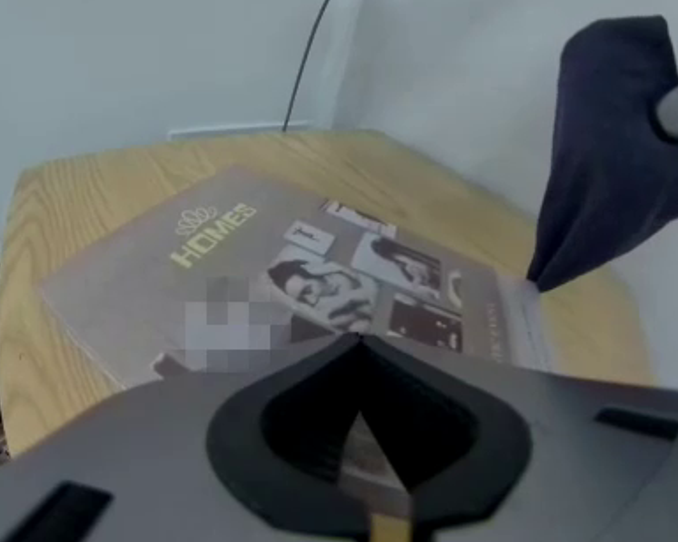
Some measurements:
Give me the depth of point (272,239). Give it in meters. 0.161m
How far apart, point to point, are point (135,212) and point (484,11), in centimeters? 58.4cm
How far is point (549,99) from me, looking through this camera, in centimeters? 29.4cm
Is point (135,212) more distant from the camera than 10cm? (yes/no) Yes
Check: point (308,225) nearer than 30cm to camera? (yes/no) Yes
